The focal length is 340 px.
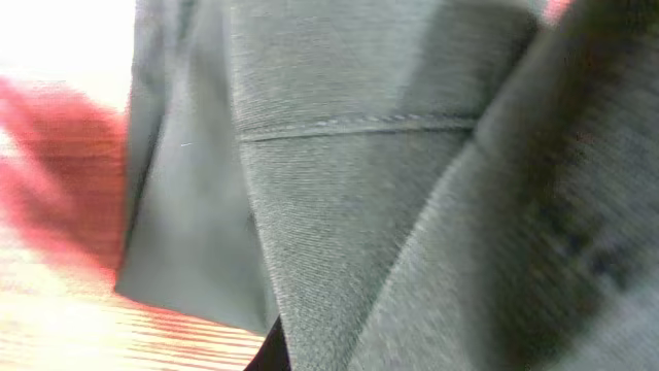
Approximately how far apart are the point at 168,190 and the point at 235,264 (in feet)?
0.235

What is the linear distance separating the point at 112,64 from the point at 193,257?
0.144 m

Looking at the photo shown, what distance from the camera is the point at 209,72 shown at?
214 mm

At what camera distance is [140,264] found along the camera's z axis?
0.840ft

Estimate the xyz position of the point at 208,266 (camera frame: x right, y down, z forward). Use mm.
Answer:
(-87, 61, 248)

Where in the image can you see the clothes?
(340, 186)

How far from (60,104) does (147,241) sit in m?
0.115

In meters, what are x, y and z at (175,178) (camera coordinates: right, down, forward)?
(-0.106, -0.004, 0.235)

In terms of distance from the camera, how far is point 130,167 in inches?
9.37

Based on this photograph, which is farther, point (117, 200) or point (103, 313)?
point (103, 313)

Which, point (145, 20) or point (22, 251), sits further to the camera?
point (22, 251)

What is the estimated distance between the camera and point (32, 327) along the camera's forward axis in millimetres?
287

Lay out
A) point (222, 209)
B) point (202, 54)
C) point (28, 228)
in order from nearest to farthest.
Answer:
point (202, 54) < point (222, 209) < point (28, 228)

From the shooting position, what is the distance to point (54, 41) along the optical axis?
0.225 m

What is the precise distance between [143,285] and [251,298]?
0.089m

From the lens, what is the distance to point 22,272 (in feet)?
0.902

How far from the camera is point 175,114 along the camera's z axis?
224 millimetres

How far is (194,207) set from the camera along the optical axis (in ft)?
0.781
